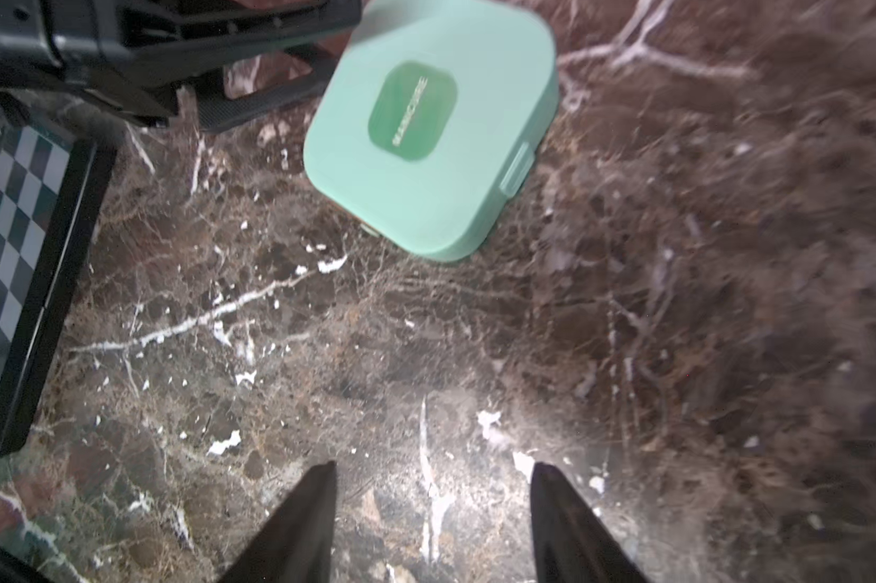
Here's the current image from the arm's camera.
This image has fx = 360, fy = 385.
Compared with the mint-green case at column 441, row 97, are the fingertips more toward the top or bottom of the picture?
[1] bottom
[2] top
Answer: [1]
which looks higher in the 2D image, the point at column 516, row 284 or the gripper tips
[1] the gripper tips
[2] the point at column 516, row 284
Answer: [2]
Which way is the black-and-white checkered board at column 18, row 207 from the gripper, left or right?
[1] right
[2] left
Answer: [2]
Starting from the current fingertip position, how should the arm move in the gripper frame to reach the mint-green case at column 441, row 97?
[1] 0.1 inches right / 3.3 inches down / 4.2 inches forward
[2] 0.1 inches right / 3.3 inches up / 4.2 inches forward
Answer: [2]
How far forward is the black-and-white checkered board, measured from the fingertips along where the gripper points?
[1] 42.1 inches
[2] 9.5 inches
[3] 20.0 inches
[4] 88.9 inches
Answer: [2]
